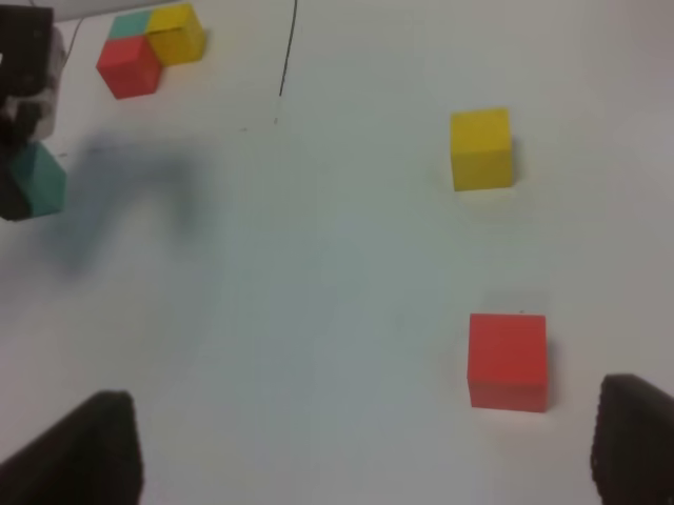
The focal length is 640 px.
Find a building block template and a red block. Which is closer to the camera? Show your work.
Building block template: at (147, 43), depth ~ 55.0 cm
Red block: at (508, 359), depth ~ 31.3 cm
Compare the depths: 31.3 < 55.0
Answer: red block
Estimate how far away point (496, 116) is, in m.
0.409
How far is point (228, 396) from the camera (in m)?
0.367
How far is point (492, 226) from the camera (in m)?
0.405
